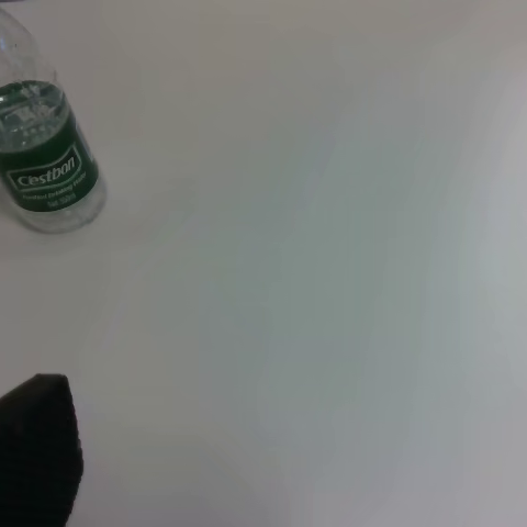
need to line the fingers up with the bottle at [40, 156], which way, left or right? Left
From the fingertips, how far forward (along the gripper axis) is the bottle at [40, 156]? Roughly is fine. Approx. 18 cm
